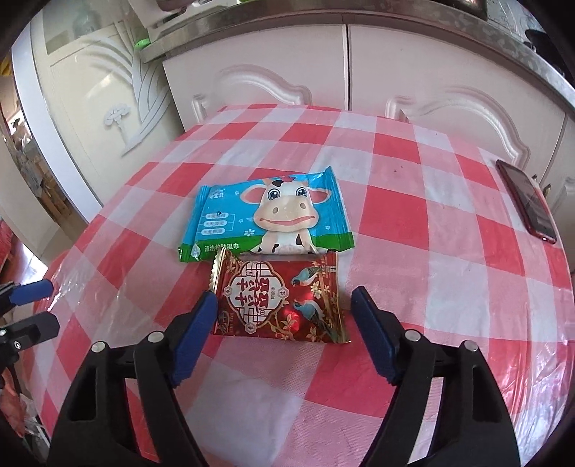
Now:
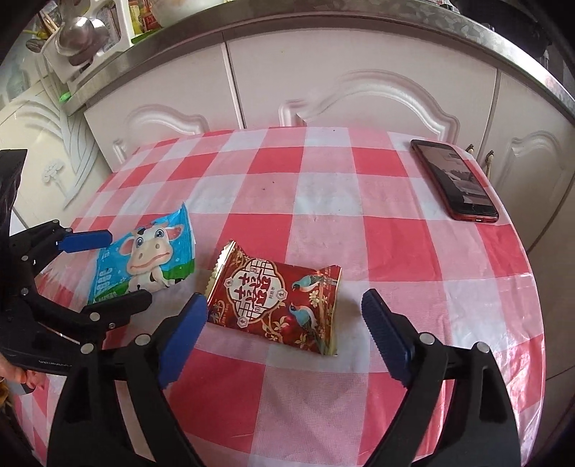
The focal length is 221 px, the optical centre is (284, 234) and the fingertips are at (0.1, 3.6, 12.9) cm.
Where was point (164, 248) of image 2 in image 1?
[309, 210]
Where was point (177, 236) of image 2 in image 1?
[322, 201]
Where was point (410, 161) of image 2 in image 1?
[498, 178]
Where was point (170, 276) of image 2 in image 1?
[318, 243]
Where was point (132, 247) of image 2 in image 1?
[262, 197]
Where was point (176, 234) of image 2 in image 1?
[320, 197]
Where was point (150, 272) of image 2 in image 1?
[297, 233]
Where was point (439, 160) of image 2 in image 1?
[518, 182]
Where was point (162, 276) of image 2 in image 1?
[311, 242]
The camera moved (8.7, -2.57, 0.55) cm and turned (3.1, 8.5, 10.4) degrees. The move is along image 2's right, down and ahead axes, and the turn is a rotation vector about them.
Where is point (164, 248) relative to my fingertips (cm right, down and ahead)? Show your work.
Match in image 1: (309, 210)
Lens distortion: too large to triangulate
Estimated depth ≈ 15.1 cm
Right of the camera ≈ -9.2 cm
Down from the camera ≈ 1.1 cm
Offset = (right, down, depth) − fingertips = (-9.2, 1.1, 15.1) − (0.1, 3.6, 12.9) = (-9.3, -2.5, 2.2) cm
If I closed now, would that point be between the fingertips? no
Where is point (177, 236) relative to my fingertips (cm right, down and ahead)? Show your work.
Match in image 1: (322, 201)
Lens distortion: too large to triangulate
Estimated depth ≈ 15.8 cm
Right of the camera ≈ -8.4 cm
Down from the camera ≈ 0.2 cm
Offset = (right, down, depth) − fingertips = (-8.4, 0.2, 15.8) − (0.1, 3.6, 12.9) = (-8.5, -3.4, 2.9) cm
If I closed now, would that point be between the fingertips? no
